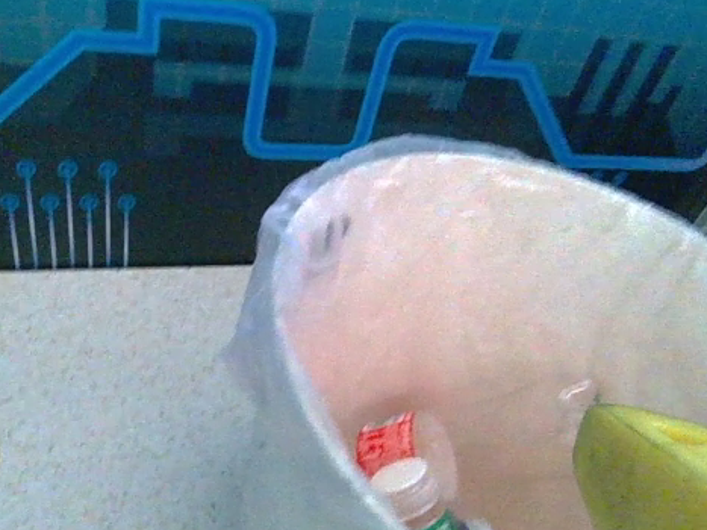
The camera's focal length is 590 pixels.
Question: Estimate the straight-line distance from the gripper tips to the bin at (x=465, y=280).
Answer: ~32.5 cm

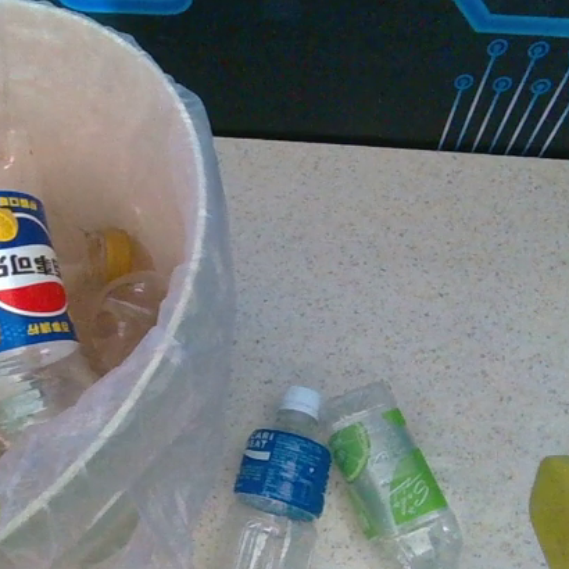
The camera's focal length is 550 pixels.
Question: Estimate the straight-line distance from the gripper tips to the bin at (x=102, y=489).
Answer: ~8.0 cm

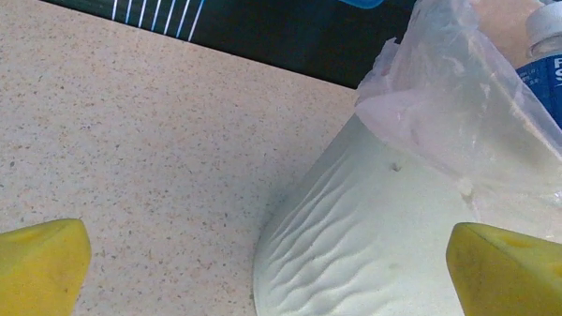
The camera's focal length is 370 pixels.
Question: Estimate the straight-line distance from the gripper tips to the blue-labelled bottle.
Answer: ~20.0 cm

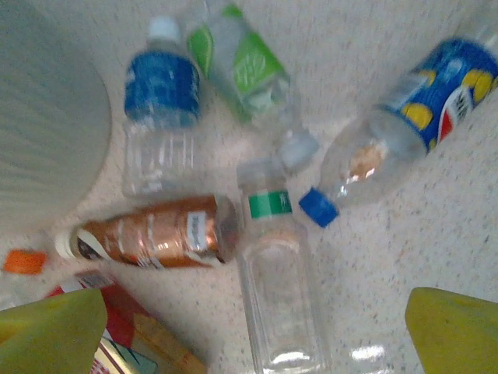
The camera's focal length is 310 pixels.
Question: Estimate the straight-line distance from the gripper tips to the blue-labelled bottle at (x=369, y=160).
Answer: ~17.3 cm

